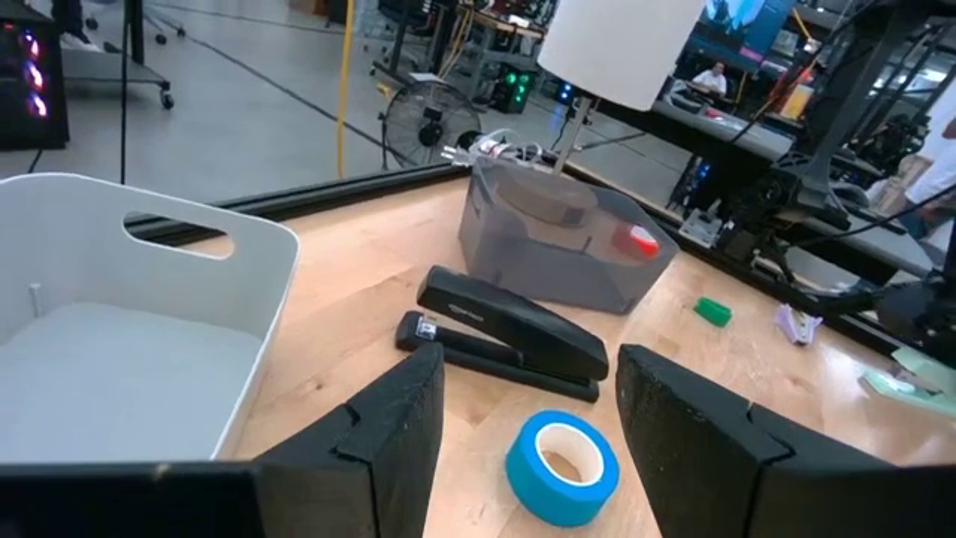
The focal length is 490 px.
Which way, up or down in the image, would the black stapler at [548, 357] have to slide to end up at the blue tape roll?
down
Does the blue tape roll appear to the right of the jaws?
yes
gripper too close to the black stapler. which way should it move sideways, left or right?
left
Can you tell me whether moving the gripper 400 millimeters forward would bring its fingertips beyond the black stapler?
yes
